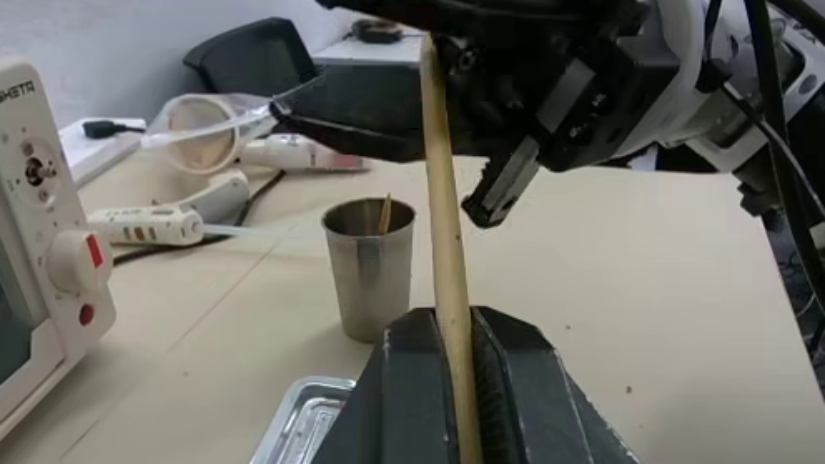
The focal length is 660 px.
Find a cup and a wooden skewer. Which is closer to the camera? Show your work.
Cup: at (370, 261), depth ≈ 41.3 cm
Wooden skewer: at (448, 255), depth ≈ 10.0 cm
Comparison: 10.0 < 41.3
Closer to the camera: wooden skewer
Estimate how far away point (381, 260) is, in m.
0.412
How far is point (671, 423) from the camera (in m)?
0.366
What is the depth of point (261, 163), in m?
0.709
